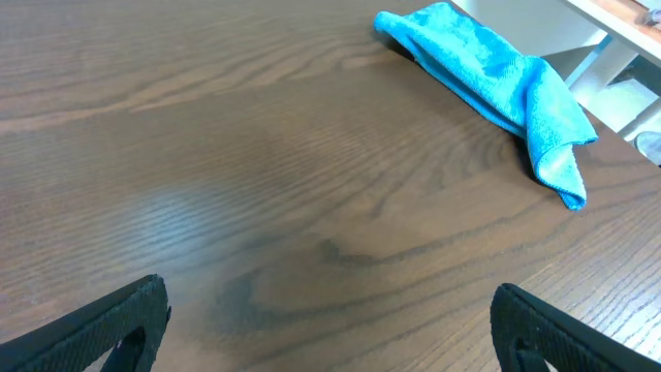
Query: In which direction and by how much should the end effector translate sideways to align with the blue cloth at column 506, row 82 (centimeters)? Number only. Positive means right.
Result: 19.6
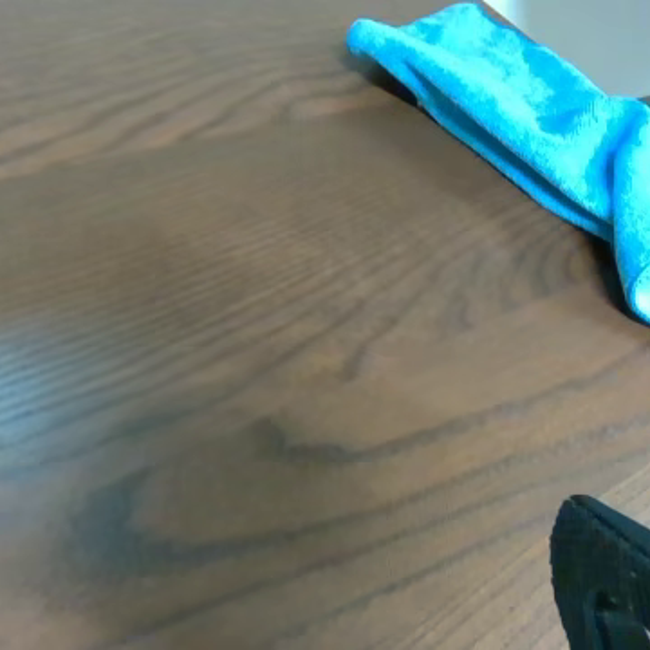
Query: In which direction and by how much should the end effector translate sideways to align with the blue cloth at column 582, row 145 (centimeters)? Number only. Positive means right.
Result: 19.8
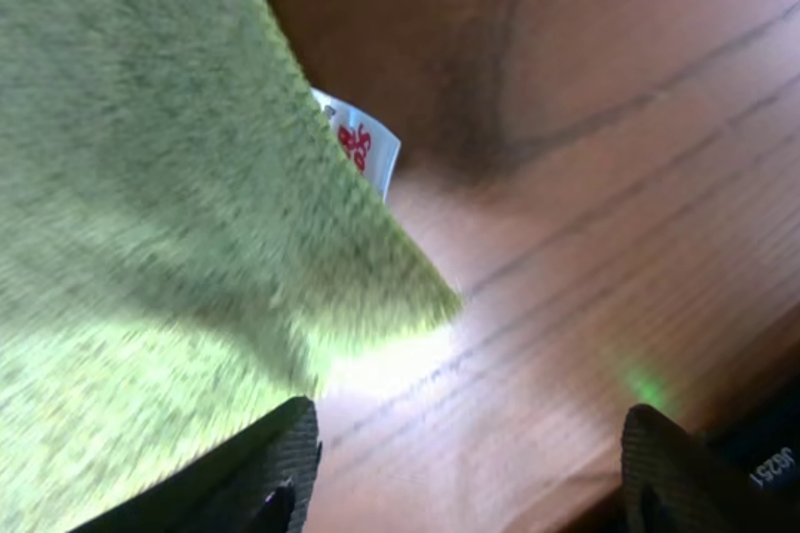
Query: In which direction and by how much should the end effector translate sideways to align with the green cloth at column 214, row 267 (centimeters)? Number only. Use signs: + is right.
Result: -5.4
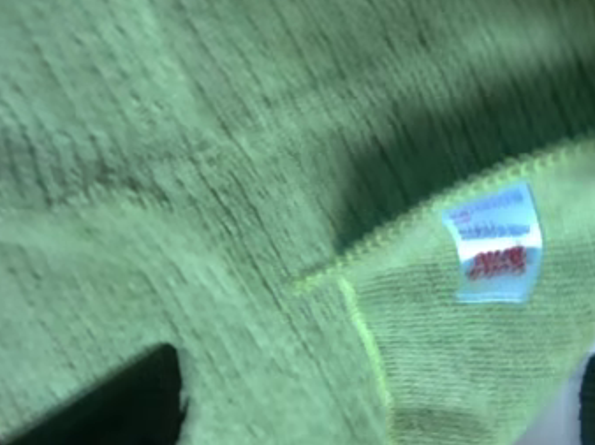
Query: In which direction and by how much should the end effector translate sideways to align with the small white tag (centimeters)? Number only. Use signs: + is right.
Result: 2.8
